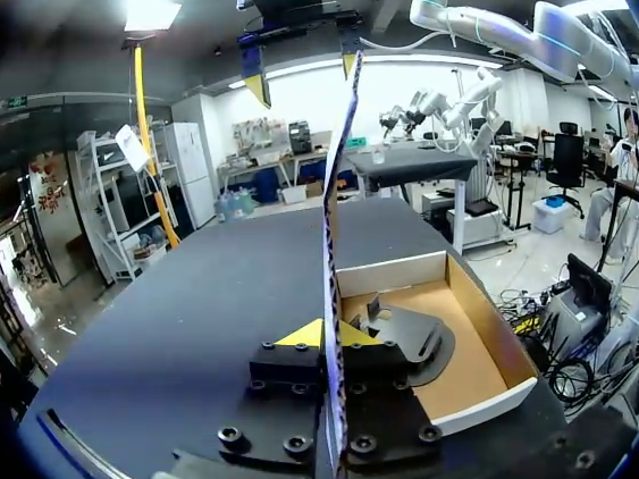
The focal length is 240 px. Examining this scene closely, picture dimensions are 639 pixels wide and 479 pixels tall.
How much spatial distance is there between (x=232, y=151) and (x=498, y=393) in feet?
17.815

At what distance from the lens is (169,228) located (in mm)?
968

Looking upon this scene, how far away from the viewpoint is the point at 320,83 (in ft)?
13.303

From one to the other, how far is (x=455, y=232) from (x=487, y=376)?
1.527m

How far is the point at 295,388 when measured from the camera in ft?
0.241

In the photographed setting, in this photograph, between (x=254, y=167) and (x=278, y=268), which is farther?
(x=254, y=167)

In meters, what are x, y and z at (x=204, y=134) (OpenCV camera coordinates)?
(-2.303, -2.065, 4.059)

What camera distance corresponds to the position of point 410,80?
383.0cm

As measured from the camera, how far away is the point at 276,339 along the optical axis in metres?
0.240

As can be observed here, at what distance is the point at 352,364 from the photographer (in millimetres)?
79

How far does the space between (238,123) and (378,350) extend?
5.386m

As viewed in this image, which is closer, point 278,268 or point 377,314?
point 377,314

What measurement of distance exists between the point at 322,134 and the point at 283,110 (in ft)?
3.220

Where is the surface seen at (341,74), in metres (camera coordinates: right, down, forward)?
(0.395, -3.283, 3.943)

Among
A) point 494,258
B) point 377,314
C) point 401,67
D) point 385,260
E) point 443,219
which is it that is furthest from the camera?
point 401,67

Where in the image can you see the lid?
(330,228)

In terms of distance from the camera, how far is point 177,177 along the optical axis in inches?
133.87

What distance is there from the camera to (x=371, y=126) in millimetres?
4293

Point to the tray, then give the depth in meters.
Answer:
(481, 354), 0.158 meters
